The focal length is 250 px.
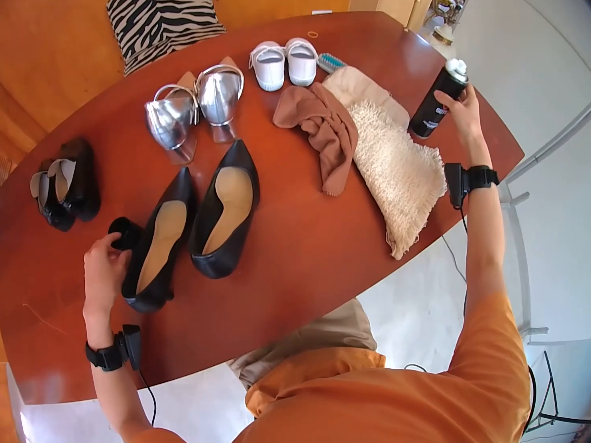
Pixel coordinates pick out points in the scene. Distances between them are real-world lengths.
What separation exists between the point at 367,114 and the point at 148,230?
435 millimetres

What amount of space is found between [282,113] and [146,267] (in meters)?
0.341

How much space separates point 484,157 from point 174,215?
1.604 feet

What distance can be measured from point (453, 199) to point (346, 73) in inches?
12.95

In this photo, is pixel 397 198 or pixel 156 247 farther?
pixel 397 198

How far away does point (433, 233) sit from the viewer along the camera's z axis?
393 mm

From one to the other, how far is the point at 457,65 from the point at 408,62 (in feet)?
4.615

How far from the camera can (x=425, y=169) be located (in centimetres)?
41.2

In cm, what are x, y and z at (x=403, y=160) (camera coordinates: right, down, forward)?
(20.3, -11.2, 41.9)

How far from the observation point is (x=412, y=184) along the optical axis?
396 millimetres

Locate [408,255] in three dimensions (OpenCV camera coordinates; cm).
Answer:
(19.0, 5.7, 38.1)

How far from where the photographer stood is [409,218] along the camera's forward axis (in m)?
0.357

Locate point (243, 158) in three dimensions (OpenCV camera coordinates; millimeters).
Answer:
(-84, -102, 386)

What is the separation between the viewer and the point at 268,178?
40.3 cm

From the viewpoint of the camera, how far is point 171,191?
0.363 meters

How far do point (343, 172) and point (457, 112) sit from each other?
0.225 m

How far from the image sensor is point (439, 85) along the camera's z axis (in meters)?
0.327

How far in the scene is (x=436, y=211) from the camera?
0.389 m

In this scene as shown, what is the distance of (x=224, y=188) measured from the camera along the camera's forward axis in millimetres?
380
